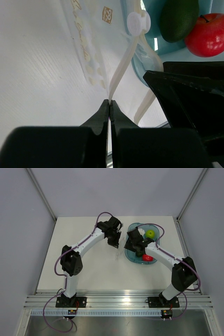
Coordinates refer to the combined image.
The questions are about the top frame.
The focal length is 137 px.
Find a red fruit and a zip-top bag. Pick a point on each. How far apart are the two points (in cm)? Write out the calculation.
Red fruit: pixel (206, 35), depth ≈ 23.7 cm
Zip-top bag: pixel (87, 45), depth ≈ 25.1 cm
Offset in the image plane ≈ 21.1 cm
Depth offset = 25.1 − 23.7 = 1.4 cm
Total distance = √(offset in the image plane² + depth offset²) = √(21.1² + 1.4²) = 21.1 cm
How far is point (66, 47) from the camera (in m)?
0.242
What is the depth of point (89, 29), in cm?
23.9
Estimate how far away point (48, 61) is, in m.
0.243
